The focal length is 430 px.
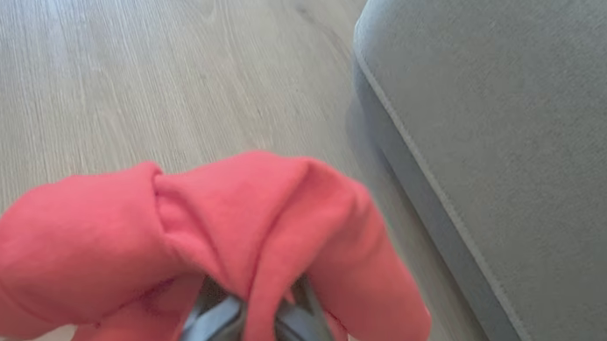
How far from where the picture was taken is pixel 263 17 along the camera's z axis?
0.69 metres

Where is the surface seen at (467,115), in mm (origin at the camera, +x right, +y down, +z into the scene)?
(143, -48, 393)

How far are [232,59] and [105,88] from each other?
0.596 feet

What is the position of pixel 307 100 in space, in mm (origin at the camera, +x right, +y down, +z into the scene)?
(3, -98, 617)

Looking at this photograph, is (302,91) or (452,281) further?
(302,91)

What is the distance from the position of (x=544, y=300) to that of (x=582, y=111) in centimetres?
15.1

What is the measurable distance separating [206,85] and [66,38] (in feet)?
0.64

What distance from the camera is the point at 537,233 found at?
1.152ft

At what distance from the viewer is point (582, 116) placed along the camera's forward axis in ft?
1.04

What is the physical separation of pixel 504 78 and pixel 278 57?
36.2 cm

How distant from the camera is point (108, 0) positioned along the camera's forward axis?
61.3 centimetres

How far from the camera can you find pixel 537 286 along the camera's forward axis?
357mm

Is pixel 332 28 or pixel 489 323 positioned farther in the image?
pixel 332 28

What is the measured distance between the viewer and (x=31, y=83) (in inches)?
19.65

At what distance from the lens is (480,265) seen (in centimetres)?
40.3

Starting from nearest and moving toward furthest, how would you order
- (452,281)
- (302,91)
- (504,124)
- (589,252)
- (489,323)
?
(589,252), (504,124), (489,323), (452,281), (302,91)

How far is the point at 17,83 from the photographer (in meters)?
0.49

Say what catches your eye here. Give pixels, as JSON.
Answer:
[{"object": "clothing", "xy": [104, 247]}]
